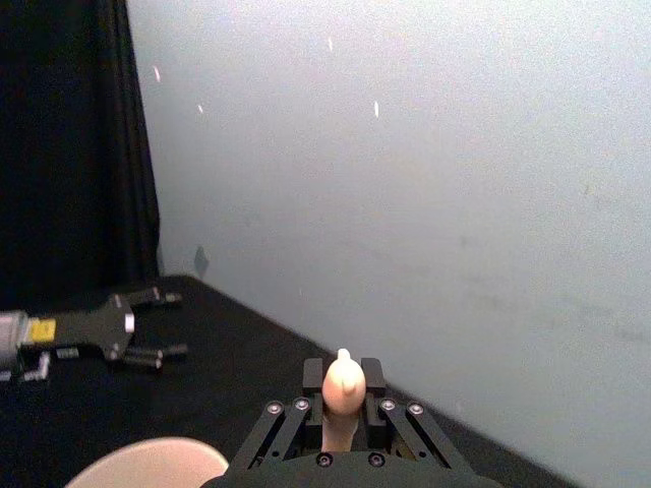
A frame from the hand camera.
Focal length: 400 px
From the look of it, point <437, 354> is 49 centimetres from the camera.
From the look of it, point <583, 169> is 34 centimetres from the camera.
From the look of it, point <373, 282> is 54 centimetres from the camera.
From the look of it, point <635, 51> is 30 centimetres from the camera.
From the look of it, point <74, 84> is 89 centimetres from the camera.
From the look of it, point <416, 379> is 52 centimetres from the camera.
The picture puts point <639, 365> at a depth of 34 centimetres.
